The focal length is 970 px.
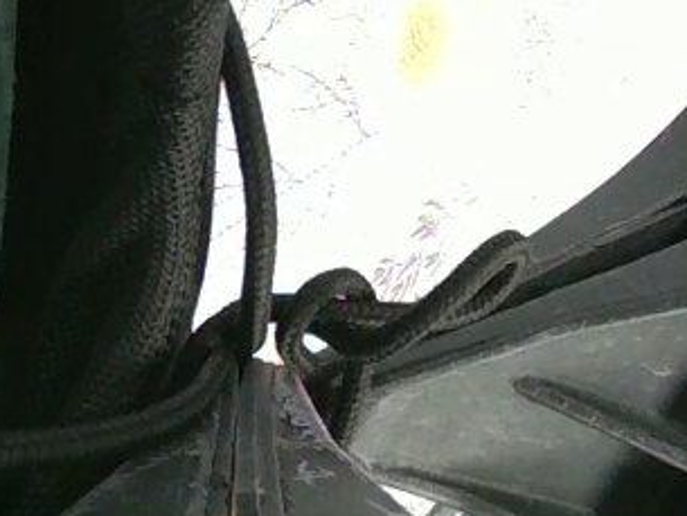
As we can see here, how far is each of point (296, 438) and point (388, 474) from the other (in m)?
0.054

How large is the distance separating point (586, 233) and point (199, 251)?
73 millimetres

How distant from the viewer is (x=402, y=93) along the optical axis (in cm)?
33.2

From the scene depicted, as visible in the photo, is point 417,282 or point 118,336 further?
point 417,282

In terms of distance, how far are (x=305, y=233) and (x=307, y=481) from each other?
0.211 meters

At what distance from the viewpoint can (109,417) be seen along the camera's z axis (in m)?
0.120

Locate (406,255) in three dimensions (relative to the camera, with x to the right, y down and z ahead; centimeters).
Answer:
(2.3, -0.1, 36.9)

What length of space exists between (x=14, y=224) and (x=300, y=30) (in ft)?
0.498

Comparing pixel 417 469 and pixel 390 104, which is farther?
pixel 390 104

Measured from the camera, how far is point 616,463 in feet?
0.553

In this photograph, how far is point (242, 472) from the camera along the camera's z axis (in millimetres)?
97

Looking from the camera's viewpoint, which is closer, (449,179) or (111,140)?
(111,140)

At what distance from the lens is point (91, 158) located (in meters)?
0.121

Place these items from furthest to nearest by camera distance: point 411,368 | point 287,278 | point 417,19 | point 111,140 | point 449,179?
point 449,179, point 417,19, point 287,278, point 411,368, point 111,140

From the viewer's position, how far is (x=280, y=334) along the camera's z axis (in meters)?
0.145

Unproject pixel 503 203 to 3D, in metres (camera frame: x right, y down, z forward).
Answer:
(0.069, -0.024, 0.434)

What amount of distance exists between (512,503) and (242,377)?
0.060 meters

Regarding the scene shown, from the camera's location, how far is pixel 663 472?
17.1 centimetres

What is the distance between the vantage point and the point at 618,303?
0.151 m

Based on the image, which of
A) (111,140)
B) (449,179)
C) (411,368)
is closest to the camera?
(111,140)

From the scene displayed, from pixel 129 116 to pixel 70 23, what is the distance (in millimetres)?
15

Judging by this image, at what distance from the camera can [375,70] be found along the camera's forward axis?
1.032 feet

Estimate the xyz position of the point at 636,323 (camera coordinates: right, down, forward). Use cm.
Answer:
(4.5, 1.0, 15.3)
